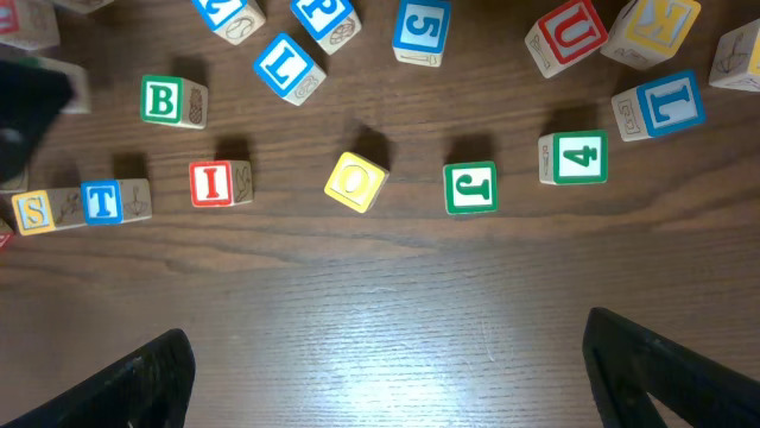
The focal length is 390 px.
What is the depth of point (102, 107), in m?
0.292
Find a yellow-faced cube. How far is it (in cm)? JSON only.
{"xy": [358, 178], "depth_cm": 24.0}
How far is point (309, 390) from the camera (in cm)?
29.3
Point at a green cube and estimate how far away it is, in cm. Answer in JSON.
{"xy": [172, 99], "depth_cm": 25.1}
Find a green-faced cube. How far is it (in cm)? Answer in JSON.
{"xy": [571, 150], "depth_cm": 22.2}
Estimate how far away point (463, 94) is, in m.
0.256
